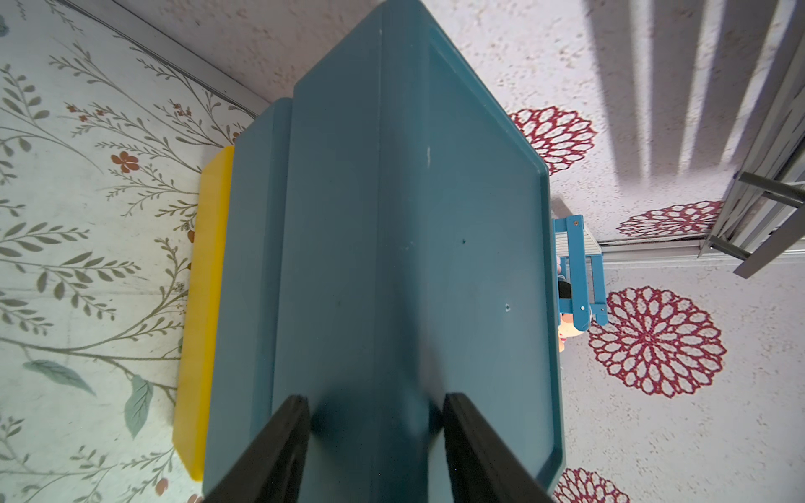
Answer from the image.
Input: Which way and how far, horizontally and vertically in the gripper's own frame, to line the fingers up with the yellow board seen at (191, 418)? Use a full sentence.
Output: It's 120 millimeters to the left and 80 millimeters down in the gripper's frame.
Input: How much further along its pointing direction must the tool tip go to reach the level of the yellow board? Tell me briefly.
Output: The yellow board: 50 millimeters.
